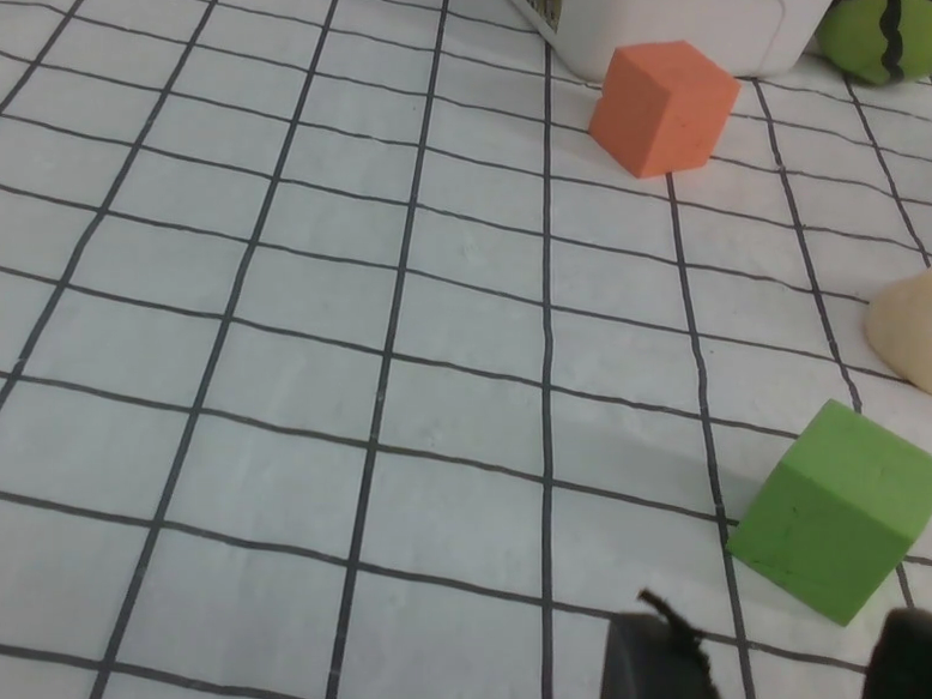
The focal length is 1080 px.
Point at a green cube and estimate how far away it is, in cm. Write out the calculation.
Location: (836, 518)
Opposite edges: (788, 591), (891, 433)
Apparent size = √((891 − 788)² + (591 − 433)²) = 189 px
True size ≈ 4.8 cm
Distance = focal length × true size / apparent size = 1080 × 4.8 / 189 = 27.4 cm
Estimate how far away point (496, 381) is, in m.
0.325
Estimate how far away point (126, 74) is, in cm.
41.8
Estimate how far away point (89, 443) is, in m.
0.280
